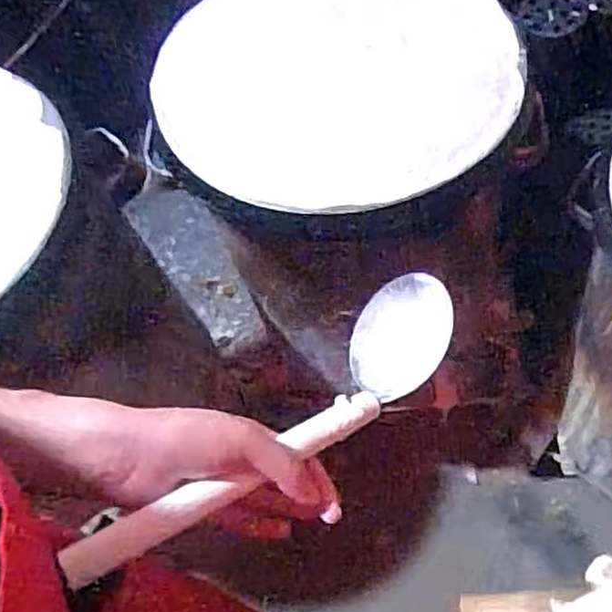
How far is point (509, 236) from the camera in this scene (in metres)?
0.786

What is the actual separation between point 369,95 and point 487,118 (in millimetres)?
138

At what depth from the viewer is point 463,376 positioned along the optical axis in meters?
1.010

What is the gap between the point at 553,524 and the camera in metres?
1.214

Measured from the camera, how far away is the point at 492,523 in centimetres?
125.3

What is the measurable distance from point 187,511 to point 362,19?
0.564 m

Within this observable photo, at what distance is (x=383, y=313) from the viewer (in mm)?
535

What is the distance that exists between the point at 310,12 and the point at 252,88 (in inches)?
4.33

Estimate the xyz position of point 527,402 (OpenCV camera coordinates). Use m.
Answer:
(0.330, 0.140, 1.013)

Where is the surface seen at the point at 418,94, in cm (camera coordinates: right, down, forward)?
(11.8, -21.5, 70.7)

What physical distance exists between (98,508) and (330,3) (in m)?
0.584

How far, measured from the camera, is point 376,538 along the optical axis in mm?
1304

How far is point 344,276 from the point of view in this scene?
2.693 feet

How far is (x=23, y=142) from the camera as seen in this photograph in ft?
2.529

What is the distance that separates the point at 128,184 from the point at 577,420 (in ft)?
2.127

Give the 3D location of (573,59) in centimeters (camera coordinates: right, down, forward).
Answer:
(38.6, -35.4, 96.4)

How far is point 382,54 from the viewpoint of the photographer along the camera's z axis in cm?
75.1

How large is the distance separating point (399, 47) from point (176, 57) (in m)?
0.231
